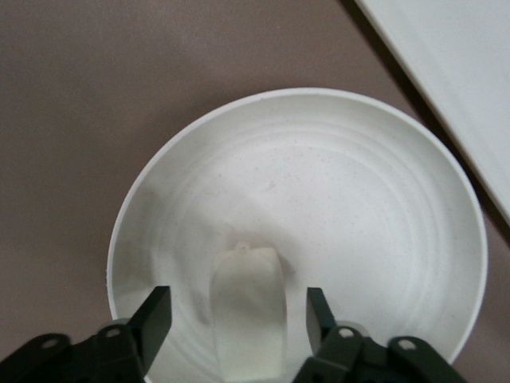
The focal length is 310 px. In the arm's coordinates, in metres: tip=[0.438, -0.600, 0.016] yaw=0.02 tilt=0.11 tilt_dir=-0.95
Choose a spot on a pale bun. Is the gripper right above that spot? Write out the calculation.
Pale bun: pixel (249, 315)
Going straight down, the gripper lands at: (238, 311)
Offset right in the picture ≈ 0.005 m
Offset up in the picture ≈ 0.006 m
Picture right, in the arm's axes = (cos(yaw), sin(yaw)) = (cos(0.02), sin(0.02)) = (1.000, 0.020)
Picture up, in the arm's axes = (-sin(yaw), cos(yaw)) = (-0.020, 1.000)
Move = offset right * picture right + offset up * picture up = 0.005 * (1.000, 0.020) + 0.006 * (-0.020, 1.000) = (0.005, 0.006) m
Target = tip + move = (0.438, -0.600) + (0.005, 0.006) = (0.443, -0.594) m
Distance to move = sqrt(0.005^2 + 0.006^2) = 0.008 m
Lined up (within 0.02 m)? 0.008 < 0.02, so yes
